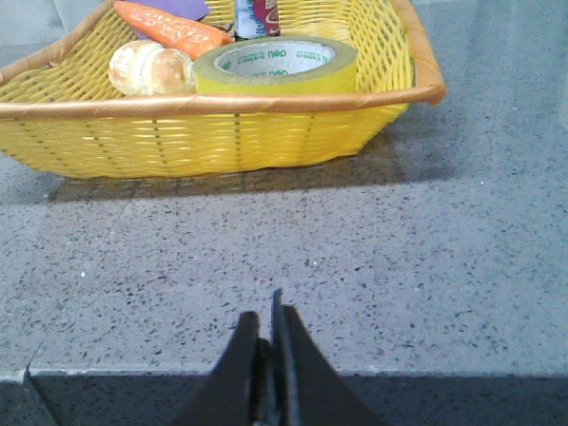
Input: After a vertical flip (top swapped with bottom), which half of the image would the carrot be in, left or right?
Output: left
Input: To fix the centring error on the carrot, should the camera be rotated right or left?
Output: left
